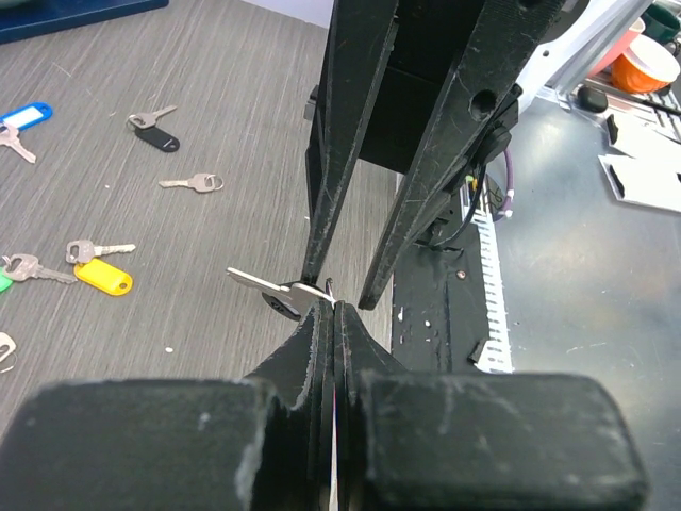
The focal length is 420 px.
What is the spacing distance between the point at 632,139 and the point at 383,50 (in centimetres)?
72.9

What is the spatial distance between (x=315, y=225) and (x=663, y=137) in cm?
82.5

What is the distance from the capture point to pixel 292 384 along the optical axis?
0.248ft

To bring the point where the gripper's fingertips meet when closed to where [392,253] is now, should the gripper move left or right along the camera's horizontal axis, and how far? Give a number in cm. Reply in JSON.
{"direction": "right", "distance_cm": 2.1}

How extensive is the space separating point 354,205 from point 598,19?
0.282 meters

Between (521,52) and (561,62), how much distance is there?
30.8cm

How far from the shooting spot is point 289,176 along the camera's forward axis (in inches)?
18.02

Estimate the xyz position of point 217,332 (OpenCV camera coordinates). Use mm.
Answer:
(-104, 63, 351)

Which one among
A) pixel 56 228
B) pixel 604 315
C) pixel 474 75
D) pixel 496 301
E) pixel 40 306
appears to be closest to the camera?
pixel 474 75

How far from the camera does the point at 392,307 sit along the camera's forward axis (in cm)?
41.1

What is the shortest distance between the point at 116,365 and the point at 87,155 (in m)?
0.213

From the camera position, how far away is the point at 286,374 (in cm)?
8.2

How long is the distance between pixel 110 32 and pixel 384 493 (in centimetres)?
60.9

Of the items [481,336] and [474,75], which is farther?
[481,336]

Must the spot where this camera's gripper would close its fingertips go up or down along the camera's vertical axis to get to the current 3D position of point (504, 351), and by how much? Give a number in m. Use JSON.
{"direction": "down", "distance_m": 0.077}

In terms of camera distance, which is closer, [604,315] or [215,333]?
[215,333]

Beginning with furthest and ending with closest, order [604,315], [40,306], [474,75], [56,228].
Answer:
[604,315], [56,228], [40,306], [474,75]

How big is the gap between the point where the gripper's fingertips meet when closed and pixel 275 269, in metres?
0.254

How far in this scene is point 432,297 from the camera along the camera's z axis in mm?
429

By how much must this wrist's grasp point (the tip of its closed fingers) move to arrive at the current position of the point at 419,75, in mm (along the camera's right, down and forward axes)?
(33, -88, 9)

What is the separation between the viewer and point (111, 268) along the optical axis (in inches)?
13.72

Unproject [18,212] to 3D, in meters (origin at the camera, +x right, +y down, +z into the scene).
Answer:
(-0.277, -0.039, 0.355)

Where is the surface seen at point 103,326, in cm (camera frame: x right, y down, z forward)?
(-18.9, 5.4, 32.9)

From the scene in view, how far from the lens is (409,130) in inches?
7.12

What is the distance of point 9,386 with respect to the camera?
0.291m

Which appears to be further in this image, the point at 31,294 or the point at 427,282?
the point at 427,282

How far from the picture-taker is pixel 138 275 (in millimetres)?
357
